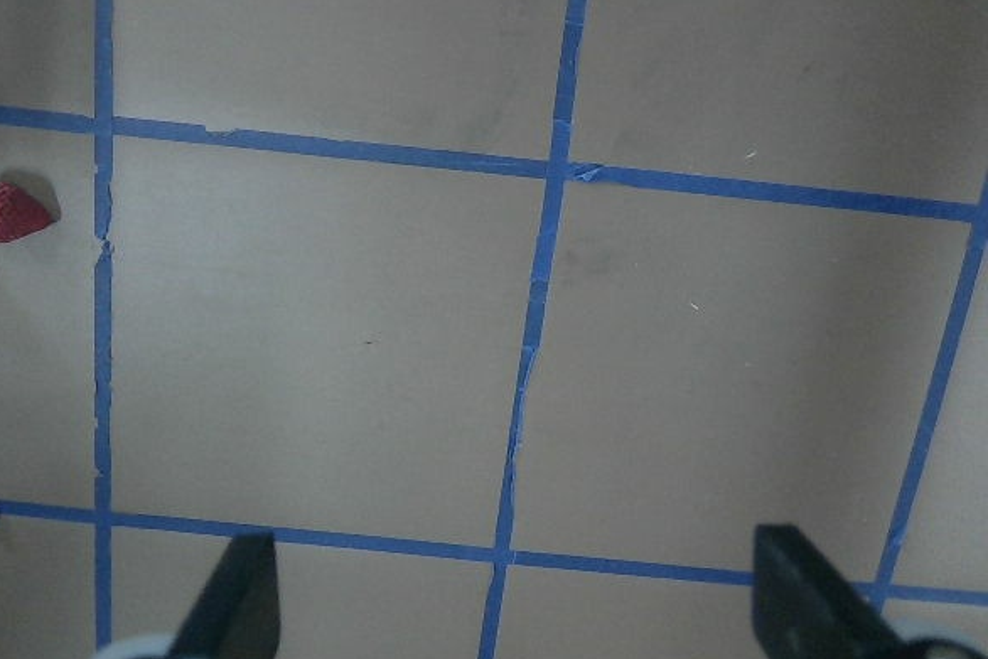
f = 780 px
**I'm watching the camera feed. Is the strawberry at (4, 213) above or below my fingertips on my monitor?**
In the photo, the strawberry at (4, 213) is above the fingertips.

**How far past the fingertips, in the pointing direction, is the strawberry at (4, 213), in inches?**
About 9.6 in.

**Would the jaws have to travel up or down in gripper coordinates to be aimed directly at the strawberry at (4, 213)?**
Move up.

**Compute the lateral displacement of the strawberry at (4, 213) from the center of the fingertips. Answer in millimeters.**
It's 244 mm left.

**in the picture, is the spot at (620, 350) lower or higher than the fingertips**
In the picture, the spot at (620, 350) appears higher than the fingertips.

